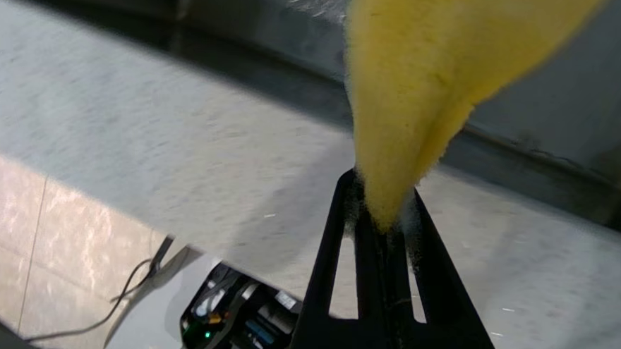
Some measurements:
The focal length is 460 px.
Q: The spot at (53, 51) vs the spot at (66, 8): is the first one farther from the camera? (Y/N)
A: N
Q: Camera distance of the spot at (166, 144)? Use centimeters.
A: 27.5 cm
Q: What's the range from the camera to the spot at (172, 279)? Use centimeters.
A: 105.9 cm
